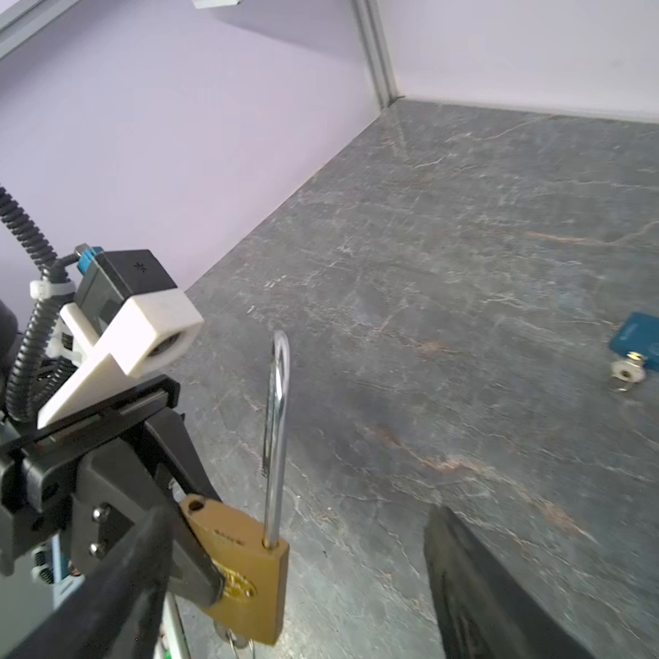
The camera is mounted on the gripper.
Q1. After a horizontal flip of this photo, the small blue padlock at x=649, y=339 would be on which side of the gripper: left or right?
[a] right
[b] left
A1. [b]

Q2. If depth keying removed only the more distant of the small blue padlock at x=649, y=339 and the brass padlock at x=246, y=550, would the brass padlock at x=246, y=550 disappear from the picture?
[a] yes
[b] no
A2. [b]

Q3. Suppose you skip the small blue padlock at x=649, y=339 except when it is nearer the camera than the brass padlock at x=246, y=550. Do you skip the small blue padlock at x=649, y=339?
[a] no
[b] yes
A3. [b]

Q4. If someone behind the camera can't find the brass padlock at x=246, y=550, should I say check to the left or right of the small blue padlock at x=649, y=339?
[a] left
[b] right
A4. [a]

